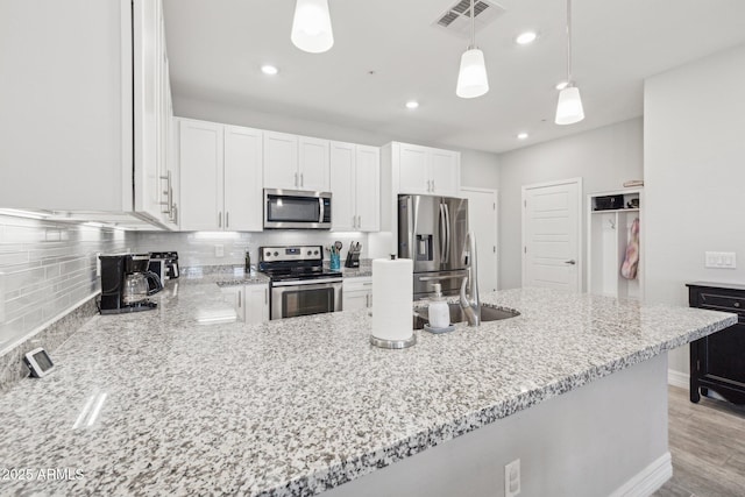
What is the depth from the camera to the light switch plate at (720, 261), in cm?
255.1
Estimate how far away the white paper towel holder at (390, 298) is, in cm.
105.6
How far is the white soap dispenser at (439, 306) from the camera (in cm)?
124.3
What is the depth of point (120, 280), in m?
1.685
